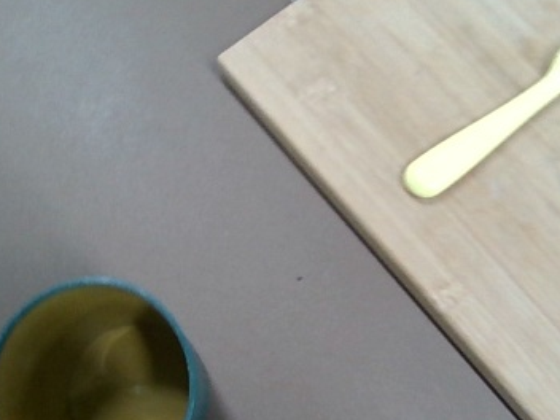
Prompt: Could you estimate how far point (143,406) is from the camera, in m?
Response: 0.31 m

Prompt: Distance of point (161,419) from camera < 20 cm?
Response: no

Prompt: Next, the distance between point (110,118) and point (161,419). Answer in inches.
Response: 7 in

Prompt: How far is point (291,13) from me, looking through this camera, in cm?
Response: 37 cm

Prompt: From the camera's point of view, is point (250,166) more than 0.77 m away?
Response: no

